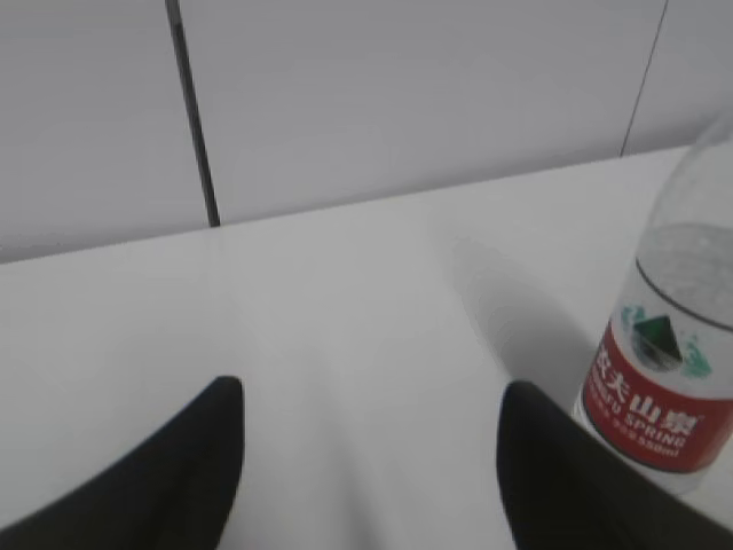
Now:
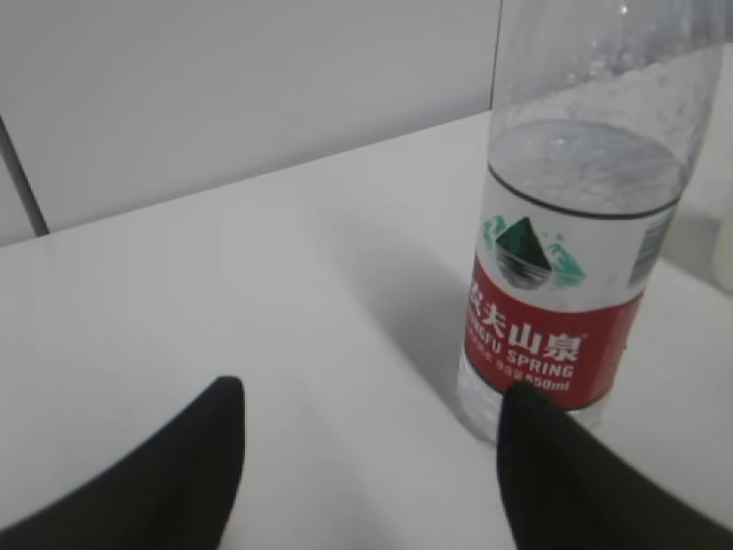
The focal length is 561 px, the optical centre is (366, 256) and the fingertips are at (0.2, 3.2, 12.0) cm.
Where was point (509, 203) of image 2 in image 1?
[652, 300]
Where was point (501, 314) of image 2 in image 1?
[626, 384]
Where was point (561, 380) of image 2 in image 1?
[672, 448]
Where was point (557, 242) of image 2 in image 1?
[691, 341]
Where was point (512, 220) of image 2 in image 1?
[652, 314]
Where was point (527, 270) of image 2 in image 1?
[659, 356]
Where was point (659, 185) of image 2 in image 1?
out of view
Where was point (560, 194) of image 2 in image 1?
[705, 305]
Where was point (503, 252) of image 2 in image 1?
[639, 336]
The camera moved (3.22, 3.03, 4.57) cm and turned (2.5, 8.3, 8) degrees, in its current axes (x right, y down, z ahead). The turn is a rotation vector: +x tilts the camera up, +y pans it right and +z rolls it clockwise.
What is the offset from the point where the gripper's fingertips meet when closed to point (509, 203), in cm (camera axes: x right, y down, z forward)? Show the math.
In image 1: (652, 300)
Lens distortion: small
Corrected for the turn = (652, 300) rotated by (-2.5, -8.3, -8) degrees = (562, 289)
Parallax in y = 289 - 203 = 86 px
Pixels from centre = 289 - 256 = 33 px
Depth = (focal length * move down - pixels from centre * move ahead) / parallax = (561 * 3.03 - 33 * 4.57) / 86 = (1699.83 - 150.81) / 86 = 1549.02 / 86 = 18.0 cm
Right of the camera = (x - centre x) * depth / focal length = (509 - 366) * 18.0 / 561 = 4.6 cm
Down from the camera = (y - centre y) * depth / focal length = (203 - 256) * 18.0 / 561 = -1.7 cm
From the fingertips = (right, down, depth) - fingertips = (4.6, -1.7, 18.0) - (0.2, 3.2, 12.0) = (4.4, -4.9, 6.0) cm
Between the fingers? no
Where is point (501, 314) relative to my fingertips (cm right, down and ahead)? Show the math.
In image 1: (626, 384)
Lens distortion: small
Corrected for the turn = (626, 384) rotated by (-2.5, -8.3, -8) degrees = (551, 372)
Parallax in y = 372 - 314 = 58 px
Pixels from centre = 372 - 256 = 116 px
Depth = (focal length * move down - pixels from centre * move ahead) / parallax = (561 * 3.03 - 116 * 4.57) / 58 = (1699.83 - 530.12) / 58 = 1169.71 / 58 = 20.2 cm
Right of the camera = (x - centre x) * depth / focal length = (501 - 366) * 20.2 / 561 = 4.9 cm
Down from the camera = (y - centre y) * depth / focal length = (314 - 256) * 20.2 / 561 = 2.1 cm
From the fingertips = (right, down, depth) - fingertips = (4.9, 2.1, 20.2) - (0.2, 3.2, 12.0) = (4.7, -1.1, 8.2) cm
Between the fingers? no
